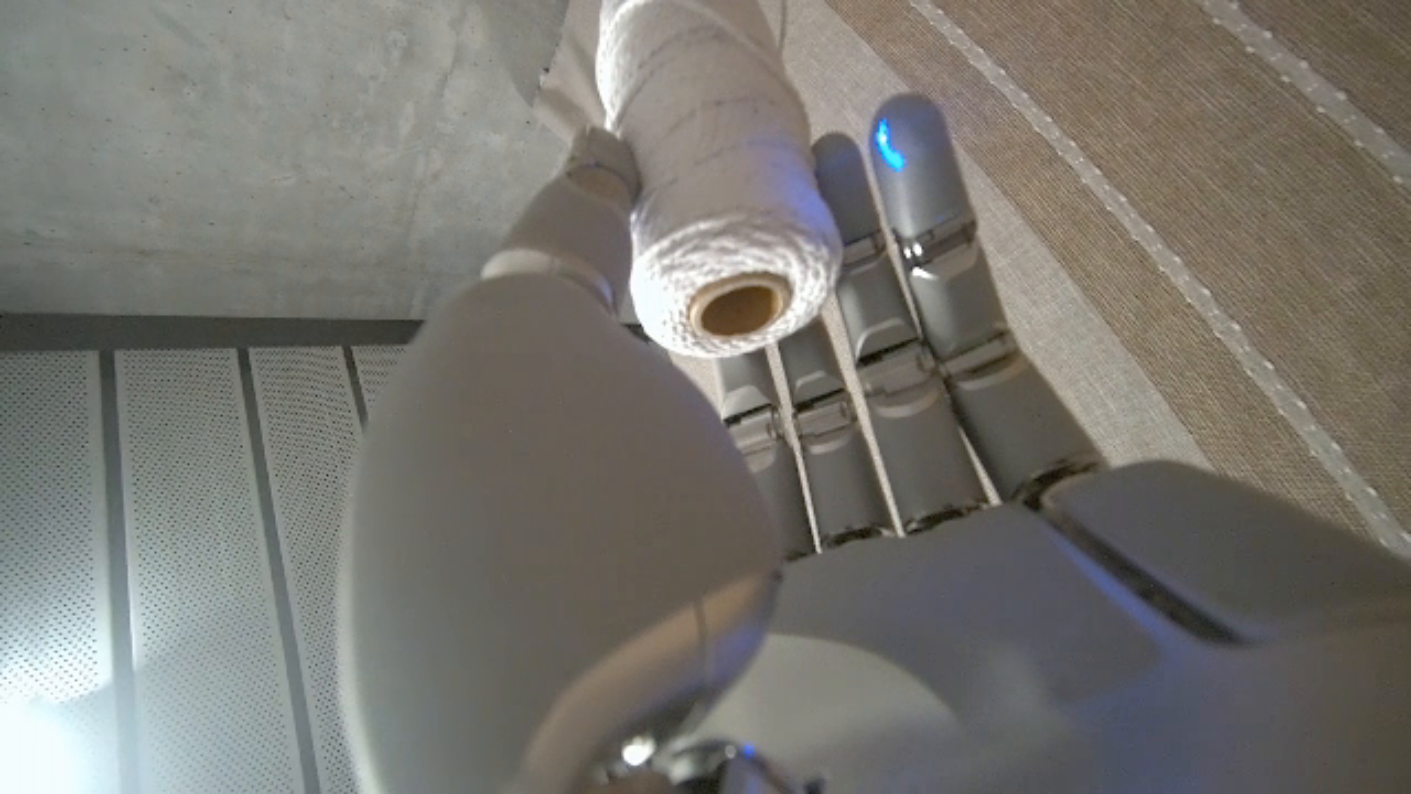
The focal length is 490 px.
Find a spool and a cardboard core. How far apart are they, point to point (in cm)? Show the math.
Spool: pixel (717, 186), depth ≈ 10.3 cm
Cardboard core: pixel (733, 312), depth ≈ 12.1 cm
Offset in the image plane ≈ 2.1 cm
Depth offset = 12.1 - 10.3 = 1.8 cm
Straight-line distance = √(offset in the image plane² + depth offset²) = √(2.1² + 1.8²) = 2.8 cm
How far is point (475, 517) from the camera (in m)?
0.049
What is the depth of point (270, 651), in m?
0.827
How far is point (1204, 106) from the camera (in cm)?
35.3
